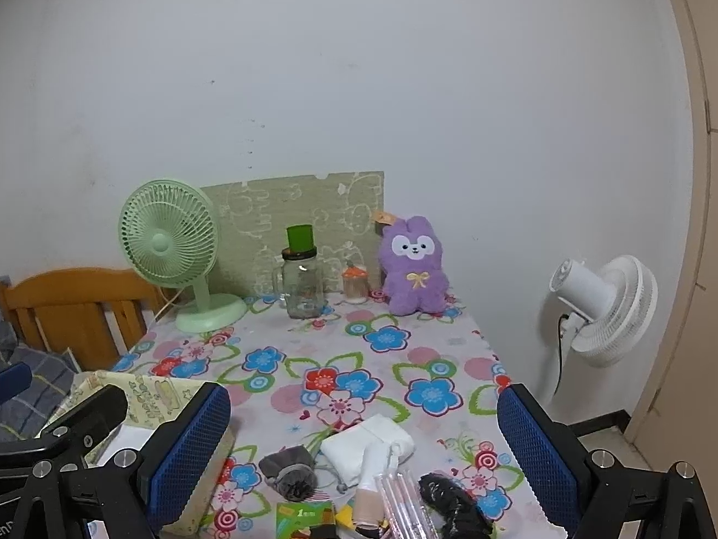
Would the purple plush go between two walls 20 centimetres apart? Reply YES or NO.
YES
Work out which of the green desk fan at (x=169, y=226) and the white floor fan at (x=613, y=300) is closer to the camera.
green desk fan
